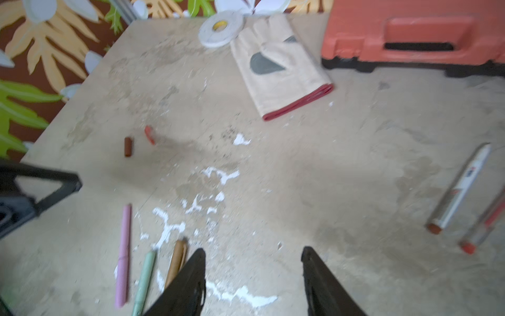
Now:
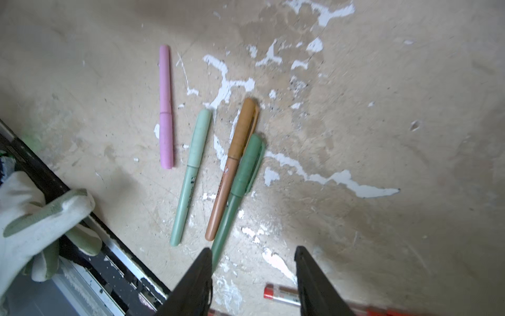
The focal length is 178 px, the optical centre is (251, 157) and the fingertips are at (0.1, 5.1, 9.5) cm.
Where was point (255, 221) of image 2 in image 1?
out of view
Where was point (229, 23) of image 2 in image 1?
[170, 185]
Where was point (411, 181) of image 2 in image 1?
[283, 288]
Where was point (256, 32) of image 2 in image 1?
[186, 190]
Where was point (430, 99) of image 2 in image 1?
[285, 226]
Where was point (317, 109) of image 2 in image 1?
[223, 240]
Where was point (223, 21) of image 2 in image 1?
[166, 184]
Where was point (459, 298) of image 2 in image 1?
out of view
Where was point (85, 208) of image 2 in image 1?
out of view
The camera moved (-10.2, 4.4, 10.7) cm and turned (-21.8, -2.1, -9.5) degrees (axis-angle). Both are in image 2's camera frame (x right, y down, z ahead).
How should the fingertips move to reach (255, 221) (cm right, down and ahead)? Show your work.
Match in image 1: out of view, so can't triangulate
Depth by eye ≈ 17.4 cm
Right of the camera ≈ 0.4 cm
Down from the camera ≈ 5.8 cm
From the fingertips = (right, down, depth) − fingertips = (0.4, 5.8, 17.4) − (0.1, 5.1, 9.5) = (0.3, 0.7, 7.9) cm
Between the fingers? no
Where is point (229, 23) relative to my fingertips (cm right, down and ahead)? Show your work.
Match in image 1: (170, 185)
Lens distortion: small, but non-square pixels can throw off triangulation
Depth by eye ≈ 19.9 cm
Right of the camera ≈ -2.5 cm
Down from the camera ≈ -14.1 cm
From the fingertips = (right, down, depth) − fingertips = (-2.5, -14.1, 19.9) − (0.1, 5.1, 9.5) = (-2.6, -19.2, 10.4) cm
Between the fingers? no
